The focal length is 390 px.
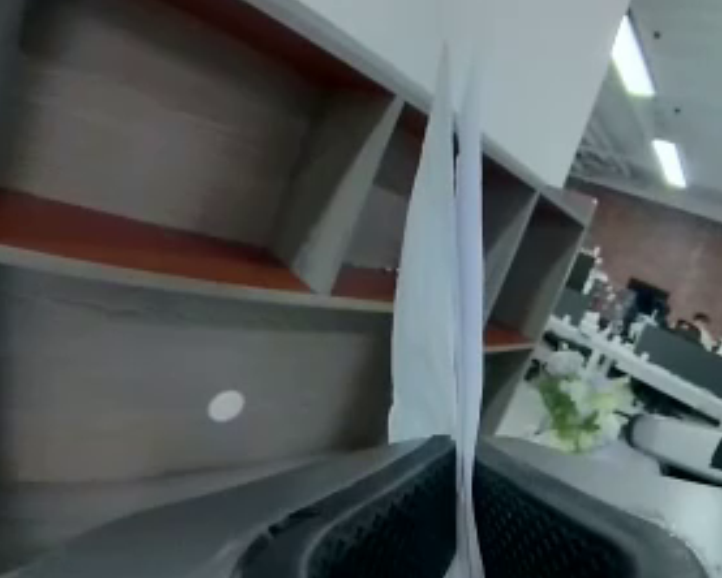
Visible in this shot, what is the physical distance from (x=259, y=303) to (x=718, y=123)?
378.1 cm

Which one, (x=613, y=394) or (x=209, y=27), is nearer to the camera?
(x=209, y=27)

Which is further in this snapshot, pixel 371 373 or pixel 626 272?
pixel 626 272

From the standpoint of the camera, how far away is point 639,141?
3263 mm

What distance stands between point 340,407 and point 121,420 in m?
0.342

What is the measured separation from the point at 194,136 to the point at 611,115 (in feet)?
13.155

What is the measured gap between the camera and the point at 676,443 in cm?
18.4

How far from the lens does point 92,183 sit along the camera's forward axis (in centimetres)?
34.2

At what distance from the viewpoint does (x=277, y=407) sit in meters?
0.595

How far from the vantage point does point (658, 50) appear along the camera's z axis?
76.09 inches

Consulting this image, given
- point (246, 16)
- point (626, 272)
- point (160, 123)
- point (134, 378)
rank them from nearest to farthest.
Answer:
point (246, 16) < point (160, 123) < point (134, 378) < point (626, 272)

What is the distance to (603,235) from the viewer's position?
4.488m

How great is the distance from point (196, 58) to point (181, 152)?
93 mm

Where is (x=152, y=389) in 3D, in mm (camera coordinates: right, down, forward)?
(-252, 122, 464)

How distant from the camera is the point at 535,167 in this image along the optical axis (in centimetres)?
73.0

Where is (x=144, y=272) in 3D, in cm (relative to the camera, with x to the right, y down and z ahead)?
(-15.9, -1.0, 28.3)

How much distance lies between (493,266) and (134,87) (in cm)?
51.5

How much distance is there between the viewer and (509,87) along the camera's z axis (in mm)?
589

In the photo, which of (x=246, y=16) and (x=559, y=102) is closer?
(x=246, y=16)

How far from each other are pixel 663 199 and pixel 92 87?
17.369 ft

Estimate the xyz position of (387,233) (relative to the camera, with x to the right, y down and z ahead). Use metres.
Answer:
(0.037, -0.083, 0.582)

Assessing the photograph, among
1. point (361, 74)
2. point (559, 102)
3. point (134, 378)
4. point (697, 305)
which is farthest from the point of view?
point (697, 305)

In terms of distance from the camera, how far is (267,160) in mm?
433
